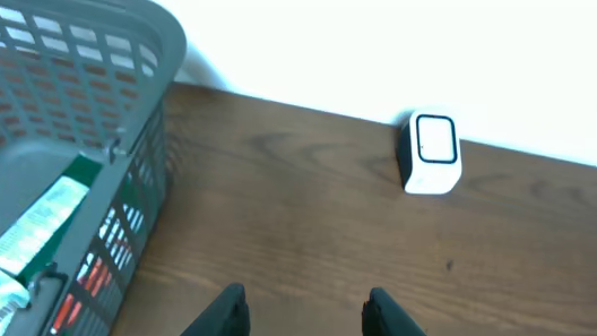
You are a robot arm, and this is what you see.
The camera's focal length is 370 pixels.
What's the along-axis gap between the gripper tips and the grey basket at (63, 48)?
33.1 centimeters
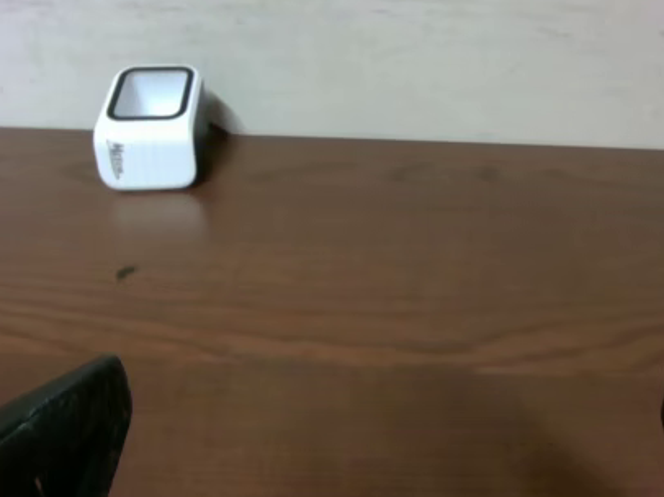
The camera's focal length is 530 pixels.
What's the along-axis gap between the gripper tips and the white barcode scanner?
38.9 centimeters
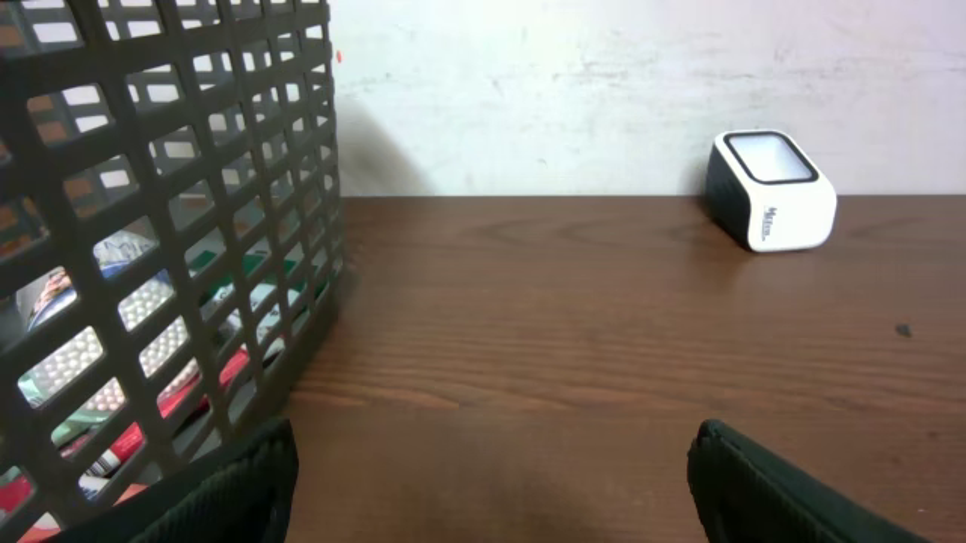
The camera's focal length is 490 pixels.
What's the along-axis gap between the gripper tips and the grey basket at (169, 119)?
11.6 centimeters
